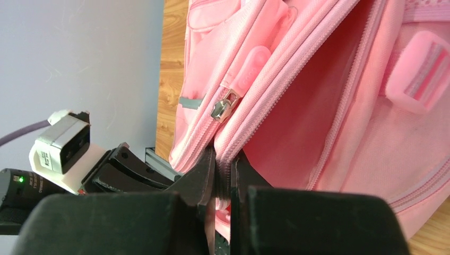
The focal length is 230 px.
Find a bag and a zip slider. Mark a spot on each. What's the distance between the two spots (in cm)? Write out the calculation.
Bag: pixel (316, 91), depth: about 17.2 cm
Zip slider: pixel (260, 53), depth: about 11.5 cm
Gap across the image: about 5.3 cm
Depth gap = 17.2 - 11.5 = 5.7 cm
Total distance = sqrt(gap across the image^2 + depth gap^2) = sqrt(5.3^2 + 5.7^2) = 7.8 cm
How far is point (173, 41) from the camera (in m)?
0.58
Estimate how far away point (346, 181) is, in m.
0.18
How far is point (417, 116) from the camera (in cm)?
14.8
